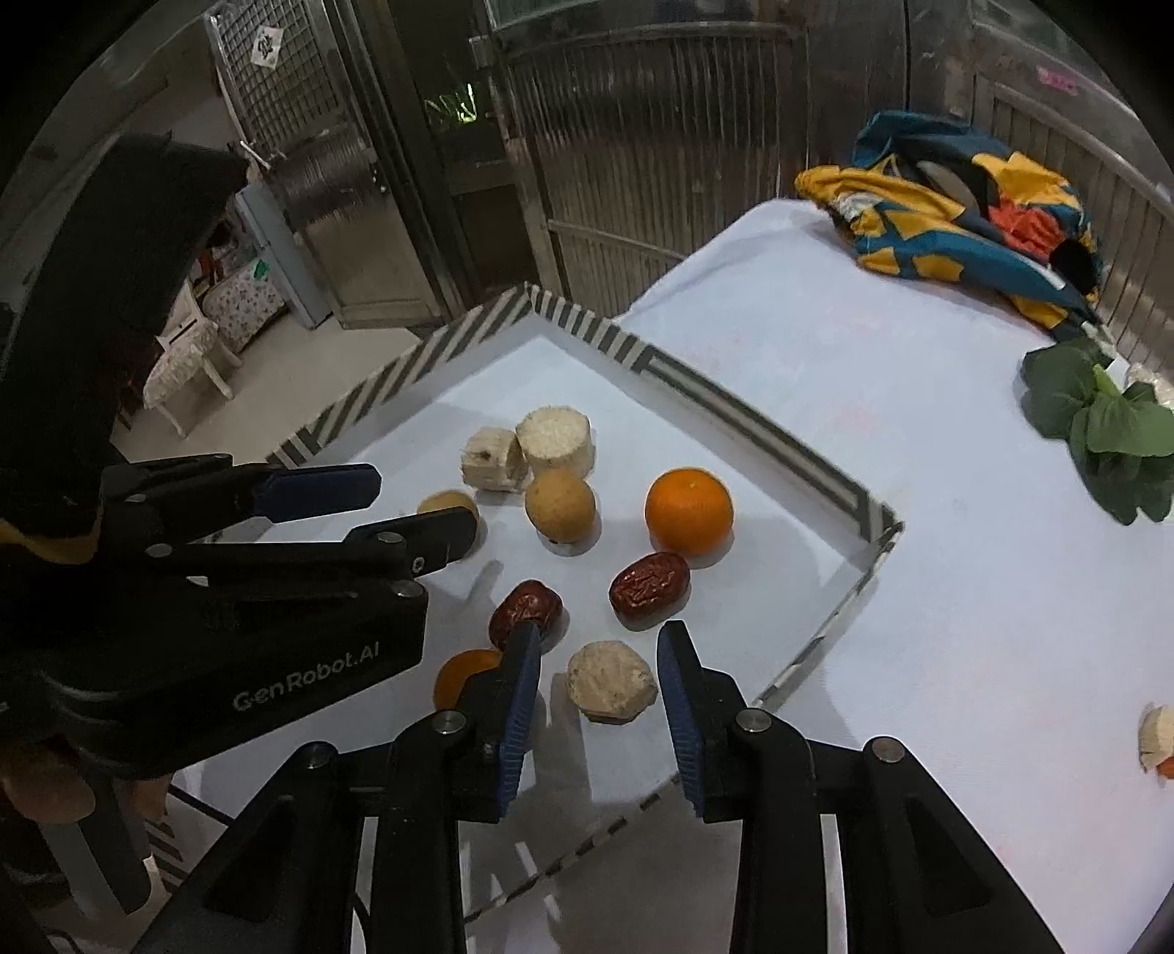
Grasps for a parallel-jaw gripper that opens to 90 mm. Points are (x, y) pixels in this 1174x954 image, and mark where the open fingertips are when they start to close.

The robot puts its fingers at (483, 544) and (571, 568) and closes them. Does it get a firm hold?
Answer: No

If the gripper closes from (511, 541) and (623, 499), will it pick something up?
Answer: Yes

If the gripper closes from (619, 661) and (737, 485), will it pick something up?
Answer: No

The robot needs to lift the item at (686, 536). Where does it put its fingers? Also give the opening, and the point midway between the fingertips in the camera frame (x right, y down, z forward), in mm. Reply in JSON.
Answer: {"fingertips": [[629, 505], [724, 580]], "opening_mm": 48, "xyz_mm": [31, 7, 164]}

